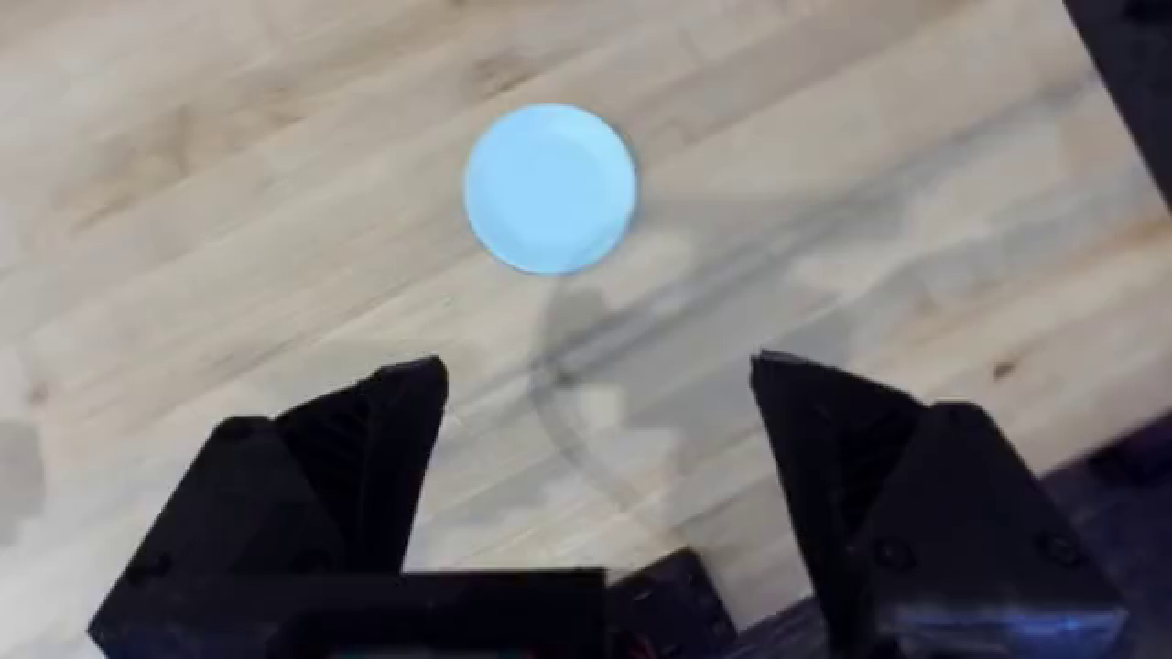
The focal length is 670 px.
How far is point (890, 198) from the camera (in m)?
0.457
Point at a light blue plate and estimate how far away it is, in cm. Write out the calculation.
Pixel: (552, 185)
Edge pixels: (464, 189), (636, 189)
Apparent size = 636 - 464 = 172 px
Actual size: about 11.5 cm
Distance = focal length * actual size / apparent size = 670 * 11.5 / 172 = 44.8 cm
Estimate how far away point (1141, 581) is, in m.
1.249
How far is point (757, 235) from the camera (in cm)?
45.7
